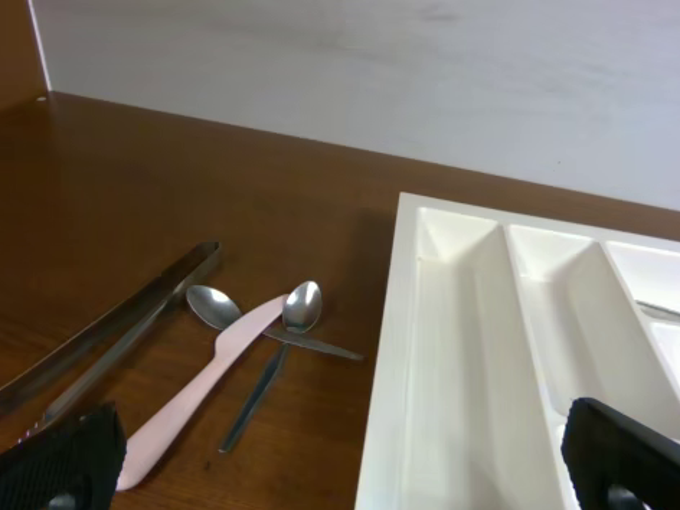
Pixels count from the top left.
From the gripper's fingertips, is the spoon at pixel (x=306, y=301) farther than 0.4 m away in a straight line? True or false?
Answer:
False.
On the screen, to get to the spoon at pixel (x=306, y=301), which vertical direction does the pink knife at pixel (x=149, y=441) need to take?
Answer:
Up.
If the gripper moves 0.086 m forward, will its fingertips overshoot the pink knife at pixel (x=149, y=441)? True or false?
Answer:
False.
